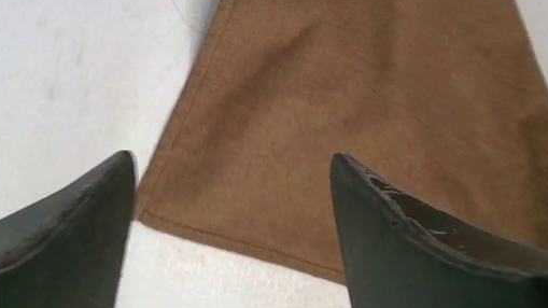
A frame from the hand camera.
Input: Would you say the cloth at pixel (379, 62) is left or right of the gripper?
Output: right
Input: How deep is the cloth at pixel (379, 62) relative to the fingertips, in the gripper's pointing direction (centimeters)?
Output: 17 centimeters
